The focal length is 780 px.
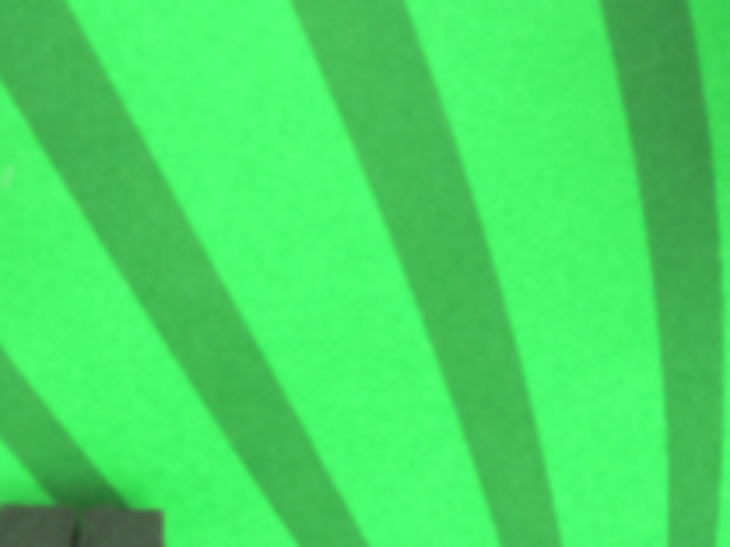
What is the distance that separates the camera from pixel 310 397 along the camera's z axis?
0.098m

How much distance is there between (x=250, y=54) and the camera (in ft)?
0.237

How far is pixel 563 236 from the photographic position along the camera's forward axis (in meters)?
0.089

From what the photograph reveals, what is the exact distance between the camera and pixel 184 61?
71 millimetres
